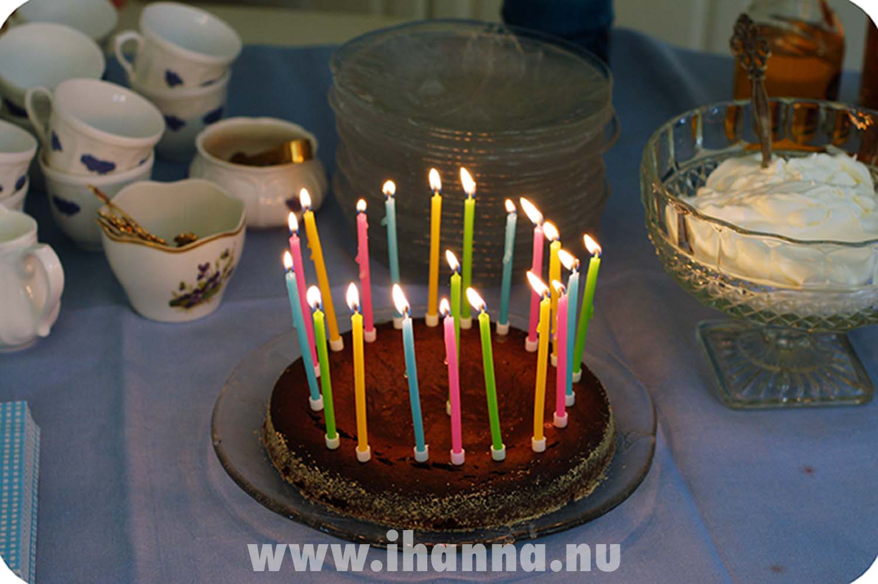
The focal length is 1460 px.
the depth at the birthday cake with candles at <441, 397>? Tell me briefly. Answer: Somewhere near 0.940 metres.
How far into the scene is the chocolate cake at <436, 476>, counting from the camera? Tell me briefly. Answer: About 0.864 metres from the camera.
How far away does the blue candle at <411, 373> sit from the point where this was shot? Tell me briefly. Answer: Around 0.852 metres.
Let me know the depth of the lit candle at <359, 375>. Tell me briefly. Answer: 0.861 metres or so.
distance from camera to the green candle at <489, 374>? Tell me briefly. Answer: Its depth is about 0.858 metres.
